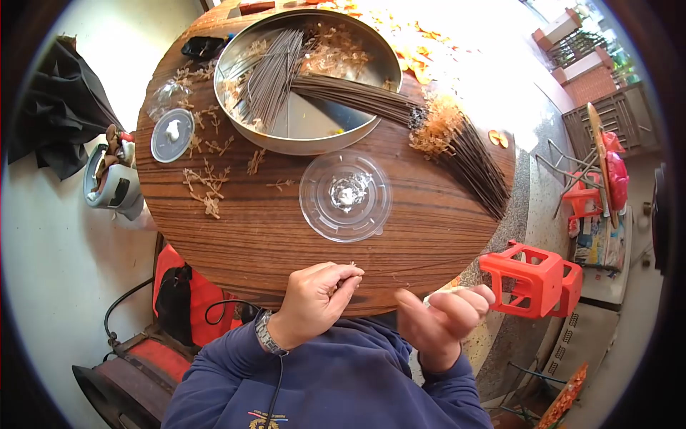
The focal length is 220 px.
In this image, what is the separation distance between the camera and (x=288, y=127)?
0.316 meters

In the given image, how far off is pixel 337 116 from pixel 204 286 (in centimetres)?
55.2

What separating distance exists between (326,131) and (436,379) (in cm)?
49.9

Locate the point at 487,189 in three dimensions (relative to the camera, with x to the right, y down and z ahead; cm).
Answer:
(29.9, -6.0, 35.3)

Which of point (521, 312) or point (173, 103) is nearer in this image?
point (173, 103)

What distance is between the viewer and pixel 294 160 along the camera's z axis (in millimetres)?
315

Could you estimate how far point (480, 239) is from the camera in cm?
36.1

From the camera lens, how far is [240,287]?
0.309 meters

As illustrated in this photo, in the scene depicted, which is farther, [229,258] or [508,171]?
[508,171]

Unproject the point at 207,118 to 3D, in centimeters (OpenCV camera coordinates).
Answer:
(-22.0, -17.3, 29.6)

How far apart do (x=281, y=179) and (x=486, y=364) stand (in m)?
1.872

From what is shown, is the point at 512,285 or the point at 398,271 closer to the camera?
the point at 398,271

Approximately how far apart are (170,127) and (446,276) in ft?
1.866

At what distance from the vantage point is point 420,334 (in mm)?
171

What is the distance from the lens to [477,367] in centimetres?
109.0

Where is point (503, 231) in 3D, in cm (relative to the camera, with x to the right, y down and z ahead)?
(109.7, 7.9, 112.2)

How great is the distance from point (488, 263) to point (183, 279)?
140.4 cm

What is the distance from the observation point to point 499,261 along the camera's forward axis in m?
0.961

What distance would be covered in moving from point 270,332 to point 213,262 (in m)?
0.142

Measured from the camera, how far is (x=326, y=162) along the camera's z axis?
32.4cm

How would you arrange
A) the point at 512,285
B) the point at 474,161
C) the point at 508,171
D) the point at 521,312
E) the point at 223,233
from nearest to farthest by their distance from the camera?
the point at 223,233 < the point at 474,161 < the point at 508,171 < the point at 521,312 < the point at 512,285

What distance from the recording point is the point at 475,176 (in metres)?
0.347

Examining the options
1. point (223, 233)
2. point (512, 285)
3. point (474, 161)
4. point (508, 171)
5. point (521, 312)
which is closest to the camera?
point (223, 233)
